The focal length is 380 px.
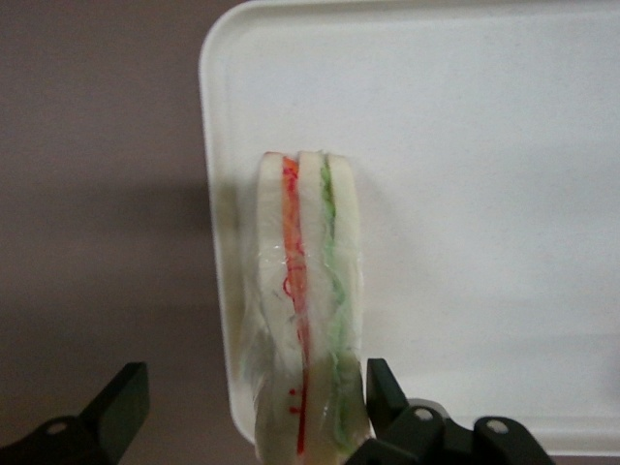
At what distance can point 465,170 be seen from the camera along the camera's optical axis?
210mm

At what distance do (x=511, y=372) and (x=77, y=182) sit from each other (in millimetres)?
293

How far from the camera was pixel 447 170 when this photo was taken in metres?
0.21

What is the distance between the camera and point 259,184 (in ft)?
0.53

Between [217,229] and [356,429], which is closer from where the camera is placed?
[356,429]

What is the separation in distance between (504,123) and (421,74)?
0.172 feet

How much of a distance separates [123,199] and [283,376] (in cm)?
15.4

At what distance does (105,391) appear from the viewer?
0.12 metres

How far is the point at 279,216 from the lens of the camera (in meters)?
0.15

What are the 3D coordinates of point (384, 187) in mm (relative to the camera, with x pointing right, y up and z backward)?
(41, 29, -215)

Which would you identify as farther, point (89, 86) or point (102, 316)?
point (102, 316)

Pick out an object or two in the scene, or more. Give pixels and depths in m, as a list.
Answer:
- sandwich [302,310]: 0.144 m
- tray [484,194]: 0.212 m

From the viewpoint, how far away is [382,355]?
9.34 inches

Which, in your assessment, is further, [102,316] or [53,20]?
[102,316]

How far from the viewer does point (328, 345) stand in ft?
0.47

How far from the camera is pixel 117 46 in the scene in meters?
0.21

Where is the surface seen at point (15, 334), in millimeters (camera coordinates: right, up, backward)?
(-201, -65, -252)

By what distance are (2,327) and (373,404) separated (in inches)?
10.14
